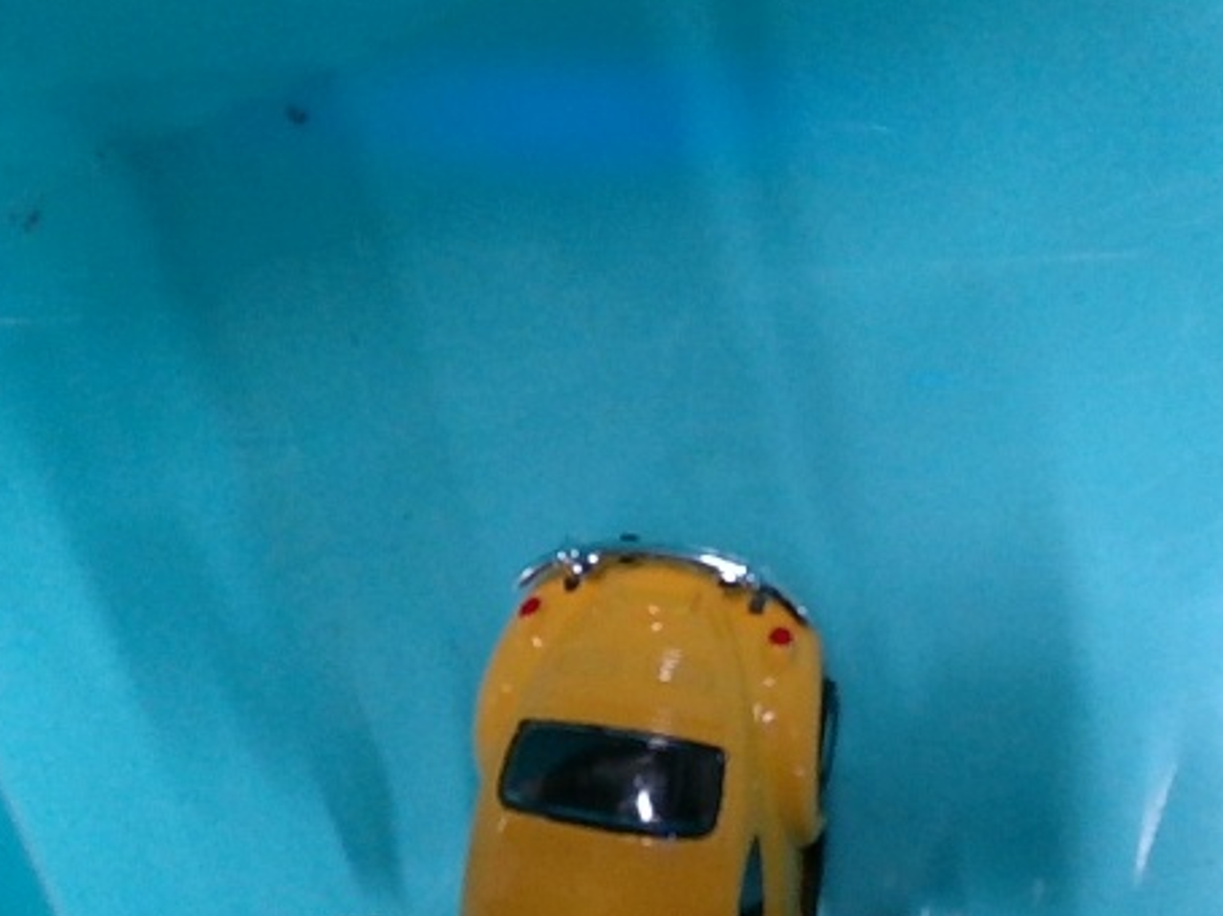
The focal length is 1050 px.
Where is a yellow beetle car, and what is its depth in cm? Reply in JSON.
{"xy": [658, 699], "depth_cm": 12.4}
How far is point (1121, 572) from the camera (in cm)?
13.2
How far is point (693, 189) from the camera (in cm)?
13.3
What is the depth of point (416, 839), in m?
0.167
